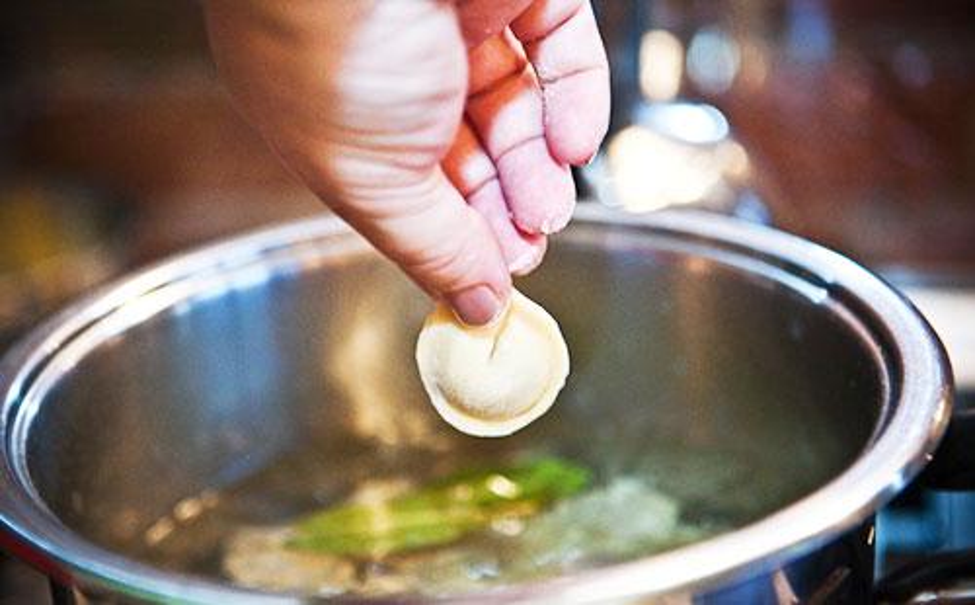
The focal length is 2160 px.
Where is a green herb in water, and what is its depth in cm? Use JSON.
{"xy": [439, 510], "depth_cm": 61.1}
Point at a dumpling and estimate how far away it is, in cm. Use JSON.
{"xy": [492, 367], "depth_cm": 50.2}
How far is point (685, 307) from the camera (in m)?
0.594
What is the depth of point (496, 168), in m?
0.492
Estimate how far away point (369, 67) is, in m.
0.415
